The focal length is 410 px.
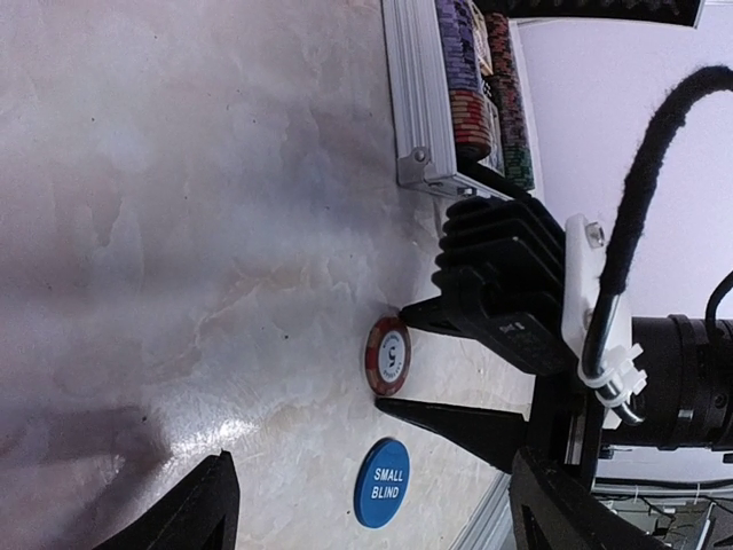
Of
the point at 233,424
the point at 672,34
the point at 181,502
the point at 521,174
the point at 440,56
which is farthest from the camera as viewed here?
the point at 672,34

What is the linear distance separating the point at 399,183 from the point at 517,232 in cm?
13.5

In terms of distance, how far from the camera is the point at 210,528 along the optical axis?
0.249 feet

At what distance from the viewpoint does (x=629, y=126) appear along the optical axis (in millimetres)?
630

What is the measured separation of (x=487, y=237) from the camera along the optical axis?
90 mm

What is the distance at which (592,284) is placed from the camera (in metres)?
0.09

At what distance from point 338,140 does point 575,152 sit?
0.70 m

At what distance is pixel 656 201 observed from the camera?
615mm

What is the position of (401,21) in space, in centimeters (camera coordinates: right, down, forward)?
(1.9, -14.6, 20.0)

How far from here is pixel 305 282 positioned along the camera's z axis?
0.15 metres

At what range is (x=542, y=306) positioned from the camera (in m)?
0.09

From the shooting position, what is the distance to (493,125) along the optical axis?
293mm

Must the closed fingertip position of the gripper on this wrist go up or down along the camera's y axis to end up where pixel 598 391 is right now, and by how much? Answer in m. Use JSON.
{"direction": "up", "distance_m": 0.021}

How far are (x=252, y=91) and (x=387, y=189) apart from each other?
9.3 centimetres

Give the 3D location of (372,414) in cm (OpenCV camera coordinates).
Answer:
(0.2, 6.6, 18.6)

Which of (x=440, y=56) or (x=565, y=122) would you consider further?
(x=565, y=122)

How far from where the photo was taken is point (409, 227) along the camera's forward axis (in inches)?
8.78

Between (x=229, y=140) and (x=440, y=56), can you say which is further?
(x=440, y=56)

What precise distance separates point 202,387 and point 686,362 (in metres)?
0.17

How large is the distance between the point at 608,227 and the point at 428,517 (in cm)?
65.6

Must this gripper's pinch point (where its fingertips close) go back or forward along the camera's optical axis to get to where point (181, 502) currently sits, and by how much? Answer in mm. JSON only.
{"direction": "back", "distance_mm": 27}

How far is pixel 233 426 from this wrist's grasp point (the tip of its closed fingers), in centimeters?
5.1

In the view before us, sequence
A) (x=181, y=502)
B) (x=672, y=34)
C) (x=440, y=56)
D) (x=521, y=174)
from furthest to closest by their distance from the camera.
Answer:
(x=672, y=34) > (x=521, y=174) > (x=440, y=56) > (x=181, y=502)

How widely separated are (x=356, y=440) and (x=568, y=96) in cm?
78.8

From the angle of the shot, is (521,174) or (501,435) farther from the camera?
(521,174)

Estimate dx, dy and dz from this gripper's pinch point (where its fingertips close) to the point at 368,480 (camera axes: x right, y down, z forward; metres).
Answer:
(-0.001, 0.047, 0.082)

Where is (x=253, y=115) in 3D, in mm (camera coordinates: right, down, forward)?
(-40, -56, 130)
